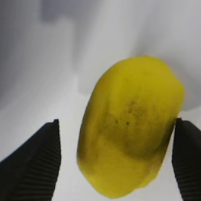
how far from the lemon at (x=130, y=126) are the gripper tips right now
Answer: 11 mm
